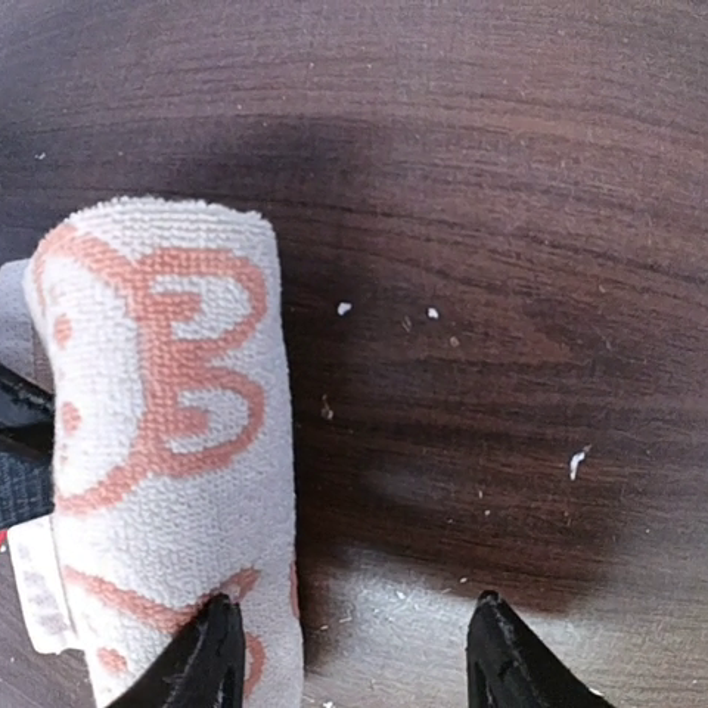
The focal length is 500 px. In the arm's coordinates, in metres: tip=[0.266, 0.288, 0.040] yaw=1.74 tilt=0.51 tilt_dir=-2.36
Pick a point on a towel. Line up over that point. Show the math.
Towel: at (152, 294)
Where the gripper would land: (388, 563)
Error right in the image ≈ -0.025 m
Error up in the image ≈ 0.064 m
Image right, in the arm's axes = (cos(yaw), sin(yaw)) = (cos(1.74), sin(1.74)) = (-0.168, 0.986)
Image up, in the arm's axes = (-sin(yaw), cos(yaw)) = (-0.986, -0.168)
Move = error right × image right + error up × image up = -0.025 × (-0.168, 0.986) + 0.064 × (-0.986, -0.168) = (-0.059, -0.035) m
New position = tip + move = (0.266, 0.288) + (-0.059, -0.035) = (0.207, 0.253) m
Length of the move = √((-0.059)² + (-0.035)²) = 0.069 m
Lined up already (within 0.02 m)? 0.069 ≥ 0.02, so no
